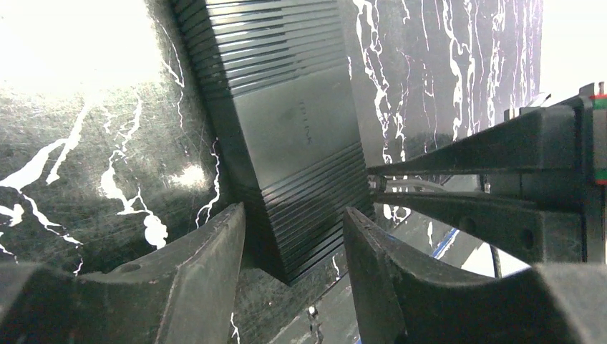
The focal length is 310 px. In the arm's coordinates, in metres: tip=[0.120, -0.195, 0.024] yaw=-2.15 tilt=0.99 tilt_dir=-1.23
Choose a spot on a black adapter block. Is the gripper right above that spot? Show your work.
Black adapter block: pixel (266, 49)
Where the gripper would land: (292, 211)
Error right in the image ≈ -0.017 m
Error up in the image ≈ 0.071 m
Image right, in the arm's axes = (cos(yaw), sin(yaw)) = (cos(-2.15), sin(-2.15)) = (-0.547, -0.837)
Image up, in the arm's axes = (-sin(yaw), cos(yaw)) = (0.837, -0.547)
Move = error right × image right + error up × image up = -0.017 × (-0.547, -0.837) + 0.071 × (0.837, -0.547) = (0.069, -0.025) m
Goal = tip + move = (0.120, -0.195) + (0.069, -0.025) = (0.189, -0.220) m
Length of the move = √(0.069² + (-0.025)²) = 0.073 m
Lined up (within 0.02 m)? 0.073 ≥ 0.02, so no
